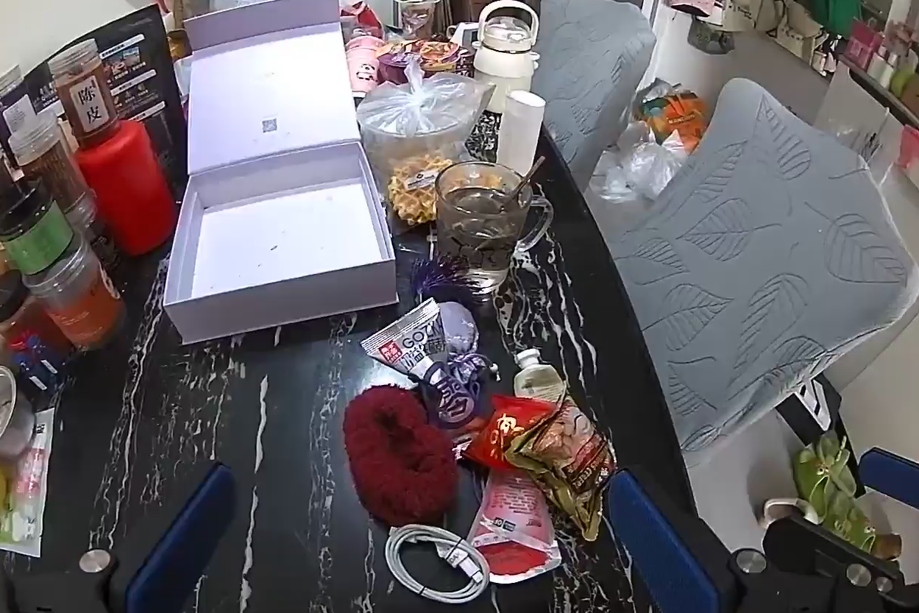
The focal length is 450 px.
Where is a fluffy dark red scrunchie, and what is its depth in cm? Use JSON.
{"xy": [401, 461], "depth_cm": 30.4}
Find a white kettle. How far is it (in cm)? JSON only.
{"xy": [507, 59], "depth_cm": 60.1}
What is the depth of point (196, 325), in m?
0.40
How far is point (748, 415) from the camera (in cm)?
46.8
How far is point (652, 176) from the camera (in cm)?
163.3
